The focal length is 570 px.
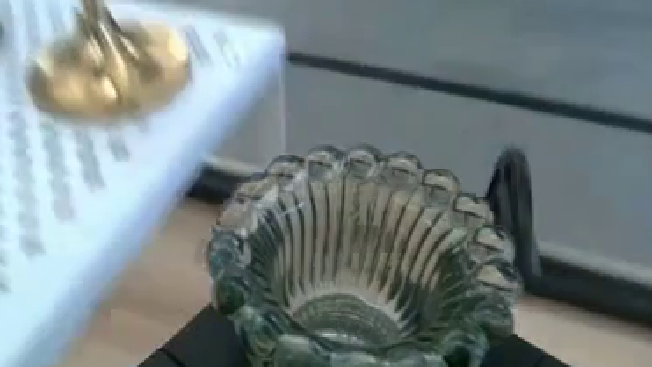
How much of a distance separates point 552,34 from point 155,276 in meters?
2.17

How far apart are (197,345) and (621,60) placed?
91.65 inches

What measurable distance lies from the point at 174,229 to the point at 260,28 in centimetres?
17.3

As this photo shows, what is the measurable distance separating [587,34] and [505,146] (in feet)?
2.55

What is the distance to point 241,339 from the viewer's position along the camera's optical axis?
77 mm

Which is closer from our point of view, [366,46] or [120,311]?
[120,311]

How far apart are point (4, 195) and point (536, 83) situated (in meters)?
2.01

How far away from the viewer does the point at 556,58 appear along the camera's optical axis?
82.65 inches

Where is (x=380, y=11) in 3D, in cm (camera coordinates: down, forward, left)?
(-67.5, 230.0, -20.9)

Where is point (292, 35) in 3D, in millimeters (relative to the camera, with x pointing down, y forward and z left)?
(-549, 2158, 129)

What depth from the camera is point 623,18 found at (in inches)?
91.03

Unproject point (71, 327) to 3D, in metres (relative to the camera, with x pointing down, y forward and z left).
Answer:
(0.042, 0.162, 0.075)

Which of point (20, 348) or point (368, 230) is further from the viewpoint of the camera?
point (20, 348)

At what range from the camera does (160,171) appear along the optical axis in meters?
0.19

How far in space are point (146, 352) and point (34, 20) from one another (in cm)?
18.5

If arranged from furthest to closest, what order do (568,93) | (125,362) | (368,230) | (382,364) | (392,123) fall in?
(568,93) → (392,123) → (125,362) → (368,230) → (382,364)

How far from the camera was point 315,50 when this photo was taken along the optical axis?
6.867 feet

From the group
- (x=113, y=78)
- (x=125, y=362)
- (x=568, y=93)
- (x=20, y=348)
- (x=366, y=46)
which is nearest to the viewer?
(x=20, y=348)

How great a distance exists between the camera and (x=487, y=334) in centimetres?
7.5

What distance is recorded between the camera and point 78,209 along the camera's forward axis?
18.0 centimetres

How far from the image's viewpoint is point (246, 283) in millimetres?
80

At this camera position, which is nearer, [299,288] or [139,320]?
[299,288]

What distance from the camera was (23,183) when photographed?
189 mm
